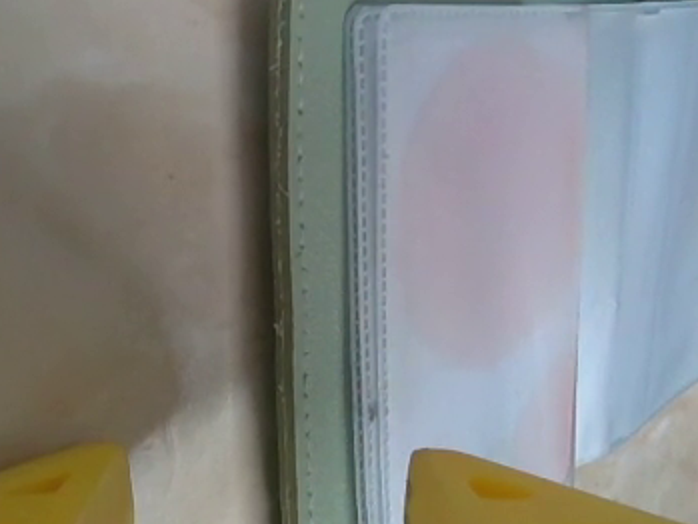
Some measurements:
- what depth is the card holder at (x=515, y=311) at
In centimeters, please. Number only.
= 14
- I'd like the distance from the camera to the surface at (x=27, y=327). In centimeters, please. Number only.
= 8
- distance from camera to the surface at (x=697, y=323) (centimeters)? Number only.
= 21
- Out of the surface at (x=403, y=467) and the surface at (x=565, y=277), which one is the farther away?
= surface at (x=565, y=277)
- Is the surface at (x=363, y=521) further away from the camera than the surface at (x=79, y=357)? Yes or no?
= yes
